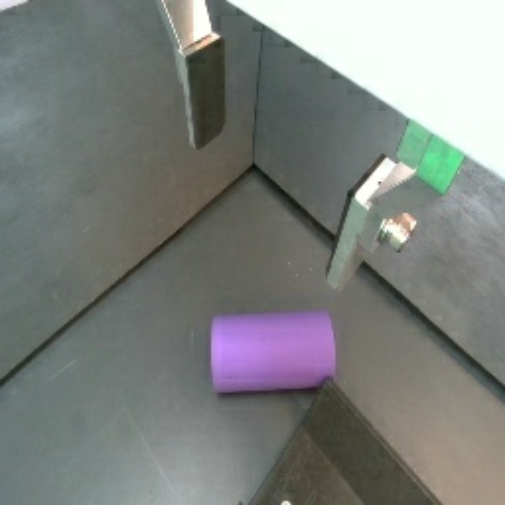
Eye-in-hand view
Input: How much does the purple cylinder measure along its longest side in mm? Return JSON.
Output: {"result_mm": 98}
